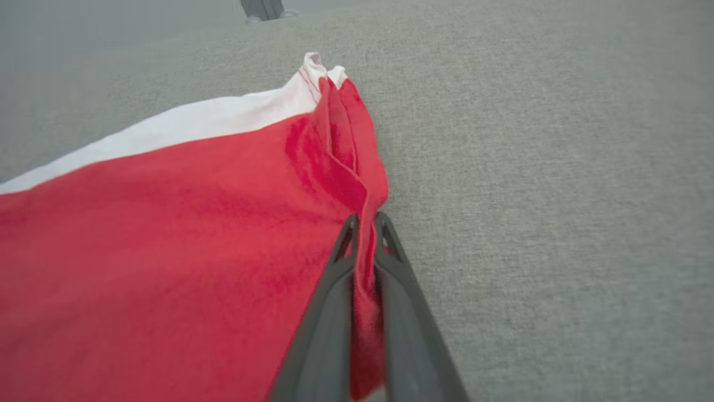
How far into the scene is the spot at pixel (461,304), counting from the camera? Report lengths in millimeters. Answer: 111 mm from the camera.
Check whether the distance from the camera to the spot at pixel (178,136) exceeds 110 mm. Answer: Yes
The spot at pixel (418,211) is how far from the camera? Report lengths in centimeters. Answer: It's roughly 13.2 cm from the lens.
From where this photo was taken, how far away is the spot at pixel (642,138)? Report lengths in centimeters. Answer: Depth: 14.2 cm.
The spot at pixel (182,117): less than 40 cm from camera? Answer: Yes
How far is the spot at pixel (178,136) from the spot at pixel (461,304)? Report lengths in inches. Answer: Around 6.9 in, point to point.
